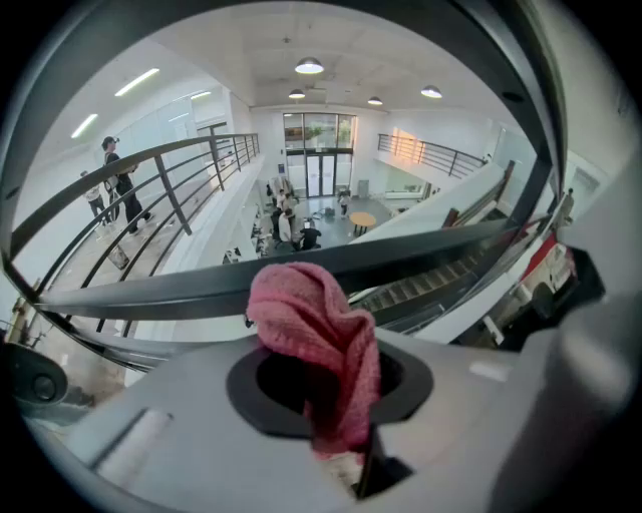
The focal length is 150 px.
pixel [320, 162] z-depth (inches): 280.1
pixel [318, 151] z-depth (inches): 263.9
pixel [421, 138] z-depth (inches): 167.9
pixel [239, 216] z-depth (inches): 91.6
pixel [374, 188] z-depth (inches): 335.0
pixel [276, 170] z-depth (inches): 256.5
